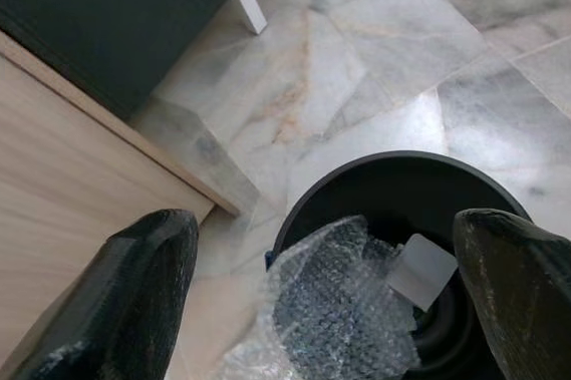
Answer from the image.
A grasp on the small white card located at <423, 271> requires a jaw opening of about 9 centimetres.
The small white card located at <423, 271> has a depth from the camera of 66 centimetres.
